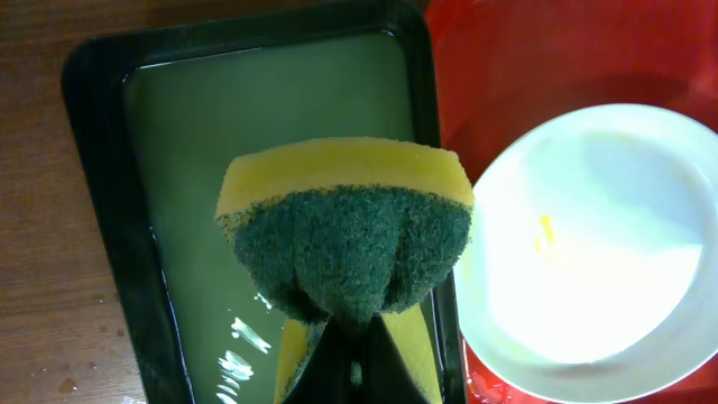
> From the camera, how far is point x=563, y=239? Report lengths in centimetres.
23 cm
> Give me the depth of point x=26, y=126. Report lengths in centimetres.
23 cm
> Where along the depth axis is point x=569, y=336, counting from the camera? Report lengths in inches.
10 in
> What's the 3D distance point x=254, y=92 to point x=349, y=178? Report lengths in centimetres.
17 cm
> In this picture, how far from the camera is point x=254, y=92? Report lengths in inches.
9 in
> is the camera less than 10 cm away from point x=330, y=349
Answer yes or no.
Yes
